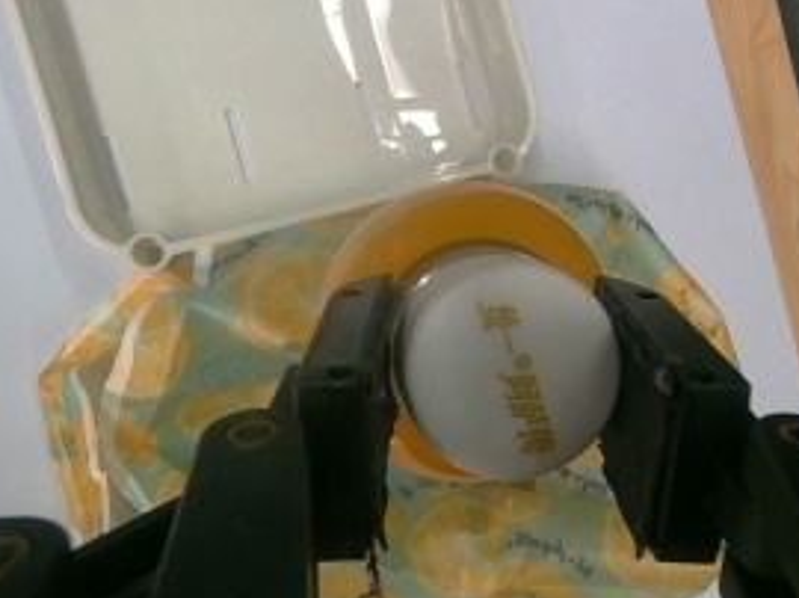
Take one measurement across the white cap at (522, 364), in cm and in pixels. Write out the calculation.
Real size ≈ 3.1 cm
Edges: (400, 364), (617, 364)
Size in pixels = 617 − 400 = 217 px
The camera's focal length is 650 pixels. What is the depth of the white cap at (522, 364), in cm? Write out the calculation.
Distance from the camera = focal length × real size ÷ size in pixels = 650 × 3.1 ÷ 217 = 9.3 cm
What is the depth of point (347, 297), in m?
0.10
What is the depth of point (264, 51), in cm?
30.3
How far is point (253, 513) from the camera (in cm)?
6.0
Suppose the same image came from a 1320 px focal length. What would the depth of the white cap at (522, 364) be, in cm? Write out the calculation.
Distance from the camera = focal length × real size ÷ size in pixels = 1320 × 3.1 ÷ 217 = 18.9 cm
